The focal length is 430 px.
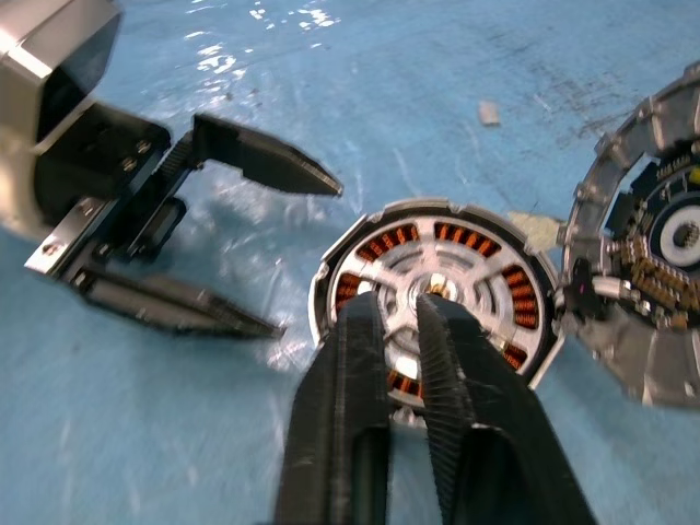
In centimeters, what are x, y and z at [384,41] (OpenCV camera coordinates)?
(2.7, -16.1, 31.1)

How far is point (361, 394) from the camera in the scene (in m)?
0.065

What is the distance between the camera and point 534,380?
0.145 metres

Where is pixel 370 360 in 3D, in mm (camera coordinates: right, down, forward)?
(4, 16, 72)

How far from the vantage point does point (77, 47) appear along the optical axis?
0.124 metres

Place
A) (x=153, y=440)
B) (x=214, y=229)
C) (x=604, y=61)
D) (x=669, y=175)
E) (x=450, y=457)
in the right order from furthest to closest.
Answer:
(x=604, y=61) > (x=214, y=229) > (x=153, y=440) > (x=669, y=175) > (x=450, y=457)

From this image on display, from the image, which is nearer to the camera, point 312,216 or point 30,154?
point 30,154

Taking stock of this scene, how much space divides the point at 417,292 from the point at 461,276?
0.062 ft

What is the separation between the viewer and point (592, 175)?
14.5 cm

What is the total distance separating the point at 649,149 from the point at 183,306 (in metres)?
0.161

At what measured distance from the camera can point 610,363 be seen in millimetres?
130

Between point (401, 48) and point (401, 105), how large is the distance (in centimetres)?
6.4

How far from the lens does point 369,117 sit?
10.46 inches

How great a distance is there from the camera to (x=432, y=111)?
0.265 m

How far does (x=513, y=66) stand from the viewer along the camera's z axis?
28.4 cm

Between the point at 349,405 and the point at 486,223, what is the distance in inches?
5.03

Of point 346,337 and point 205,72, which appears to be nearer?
point 346,337

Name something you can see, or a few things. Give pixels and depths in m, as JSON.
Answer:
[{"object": "lid", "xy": [656, 275], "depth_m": 0.128}]
